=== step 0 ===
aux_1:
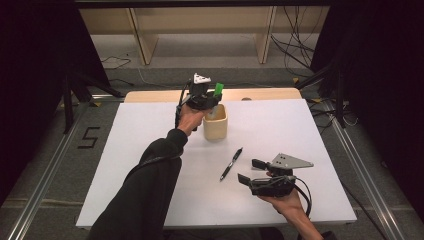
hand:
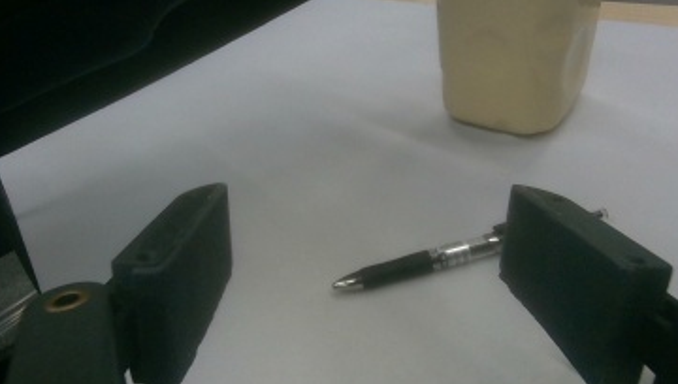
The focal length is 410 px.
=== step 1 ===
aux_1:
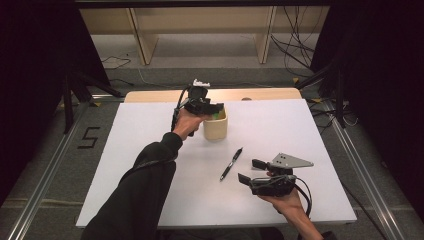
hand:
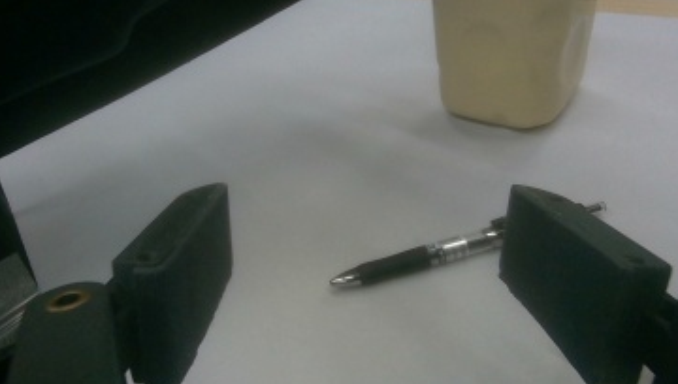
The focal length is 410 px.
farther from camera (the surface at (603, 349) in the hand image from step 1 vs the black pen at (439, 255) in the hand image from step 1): The black pen at (439, 255) in the hand image from step 1
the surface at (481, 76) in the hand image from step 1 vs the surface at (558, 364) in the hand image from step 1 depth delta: 9.4 centimeters
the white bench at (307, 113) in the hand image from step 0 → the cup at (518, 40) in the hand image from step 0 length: 18.9 centimeters
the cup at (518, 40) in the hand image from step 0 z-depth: 23.7 centimeters
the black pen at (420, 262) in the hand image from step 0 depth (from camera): 21.8 centimeters
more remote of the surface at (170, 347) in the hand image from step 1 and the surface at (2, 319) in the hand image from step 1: The surface at (2, 319) in the hand image from step 1
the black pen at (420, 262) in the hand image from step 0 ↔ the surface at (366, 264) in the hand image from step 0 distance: 3.3 centimeters
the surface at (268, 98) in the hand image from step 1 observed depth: 40.3 centimeters
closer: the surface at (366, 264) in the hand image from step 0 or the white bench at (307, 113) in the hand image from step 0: The surface at (366, 264) in the hand image from step 0
